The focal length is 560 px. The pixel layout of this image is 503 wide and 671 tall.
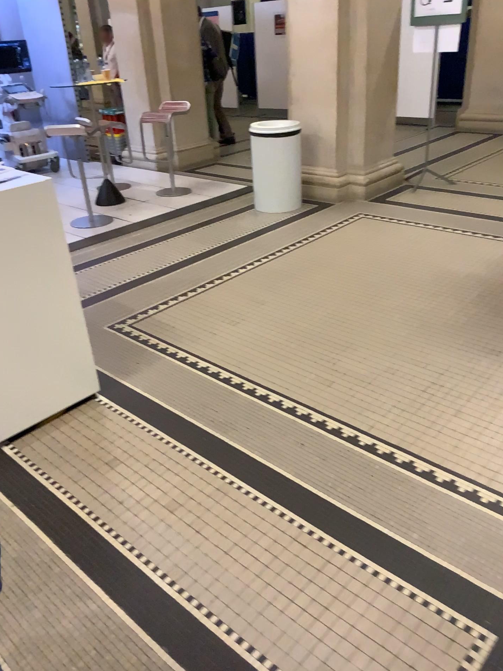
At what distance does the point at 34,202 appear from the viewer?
6.93ft

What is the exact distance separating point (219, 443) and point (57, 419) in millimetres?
745

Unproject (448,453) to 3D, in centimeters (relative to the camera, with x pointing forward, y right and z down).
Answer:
(212, 74, 44)

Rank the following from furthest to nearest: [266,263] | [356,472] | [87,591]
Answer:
[266,263], [356,472], [87,591]

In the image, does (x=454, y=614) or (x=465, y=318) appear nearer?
(x=454, y=614)

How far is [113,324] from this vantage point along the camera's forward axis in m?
3.28

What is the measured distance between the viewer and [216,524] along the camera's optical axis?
1.89 metres

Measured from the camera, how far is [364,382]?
2.60 m

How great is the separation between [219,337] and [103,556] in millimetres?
1473

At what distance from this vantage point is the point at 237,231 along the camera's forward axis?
4676mm

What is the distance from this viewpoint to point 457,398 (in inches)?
96.0

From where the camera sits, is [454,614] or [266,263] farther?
[266,263]

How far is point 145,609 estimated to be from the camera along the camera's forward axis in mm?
1616

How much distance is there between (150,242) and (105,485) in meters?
2.84

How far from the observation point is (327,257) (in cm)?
403

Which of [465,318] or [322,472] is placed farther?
[465,318]

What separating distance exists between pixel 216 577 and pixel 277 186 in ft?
12.5

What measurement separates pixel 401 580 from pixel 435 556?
5.7 inches

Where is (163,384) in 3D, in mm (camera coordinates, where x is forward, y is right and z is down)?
(2686, -418, 235)

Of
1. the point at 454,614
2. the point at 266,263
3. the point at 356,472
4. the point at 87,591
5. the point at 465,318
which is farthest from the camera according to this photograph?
the point at 266,263

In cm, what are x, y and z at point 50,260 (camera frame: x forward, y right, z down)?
(222, -80, -30)

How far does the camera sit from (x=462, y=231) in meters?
4.37

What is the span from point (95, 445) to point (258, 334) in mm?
1114
